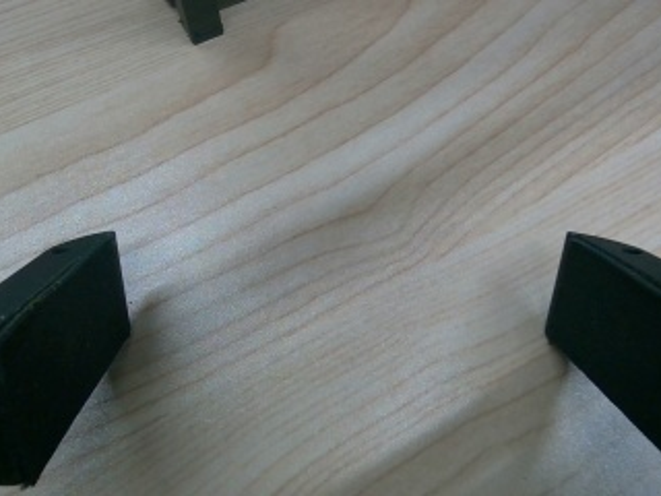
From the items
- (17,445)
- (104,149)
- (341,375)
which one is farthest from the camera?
(104,149)

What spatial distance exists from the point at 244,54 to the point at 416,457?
0.508ft

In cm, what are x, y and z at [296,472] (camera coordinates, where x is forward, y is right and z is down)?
(11.3, -0.9, 5.7)

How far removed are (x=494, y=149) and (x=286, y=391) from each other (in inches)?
4.36

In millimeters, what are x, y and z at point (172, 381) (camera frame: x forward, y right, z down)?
(121, -44, 37)

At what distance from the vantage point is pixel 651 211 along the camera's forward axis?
0.514 feet

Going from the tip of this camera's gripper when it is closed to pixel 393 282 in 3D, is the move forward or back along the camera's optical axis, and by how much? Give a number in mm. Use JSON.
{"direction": "forward", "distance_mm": 26}

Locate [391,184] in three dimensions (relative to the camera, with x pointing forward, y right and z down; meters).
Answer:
(0.154, 0.020, -0.021)

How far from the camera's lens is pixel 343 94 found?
6.73 inches

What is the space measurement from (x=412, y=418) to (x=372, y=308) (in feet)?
0.104

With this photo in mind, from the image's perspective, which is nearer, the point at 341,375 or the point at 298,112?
the point at 341,375

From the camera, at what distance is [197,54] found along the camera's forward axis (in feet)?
0.575

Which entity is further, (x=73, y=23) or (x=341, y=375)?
(x=73, y=23)

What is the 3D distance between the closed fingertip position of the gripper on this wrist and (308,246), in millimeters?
31

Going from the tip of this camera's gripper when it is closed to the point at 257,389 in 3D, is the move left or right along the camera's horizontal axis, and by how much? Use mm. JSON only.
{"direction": "left", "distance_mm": 23}

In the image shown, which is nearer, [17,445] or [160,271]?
[17,445]

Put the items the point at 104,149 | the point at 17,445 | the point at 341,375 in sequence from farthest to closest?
the point at 104,149 → the point at 341,375 → the point at 17,445

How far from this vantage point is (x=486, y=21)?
0.193 metres

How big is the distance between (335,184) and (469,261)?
50 mm

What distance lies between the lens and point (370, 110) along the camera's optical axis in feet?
0.551

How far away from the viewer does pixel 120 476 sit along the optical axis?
0.109 meters

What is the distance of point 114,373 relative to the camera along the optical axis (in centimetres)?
12.0

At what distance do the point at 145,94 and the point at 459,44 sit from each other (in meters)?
0.127

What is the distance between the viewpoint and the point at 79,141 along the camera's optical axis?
0.503 feet

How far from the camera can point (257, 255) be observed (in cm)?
13.9

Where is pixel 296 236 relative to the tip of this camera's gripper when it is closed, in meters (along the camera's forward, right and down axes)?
(0.031, -0.014, -0.006)

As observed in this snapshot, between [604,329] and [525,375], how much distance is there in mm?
44
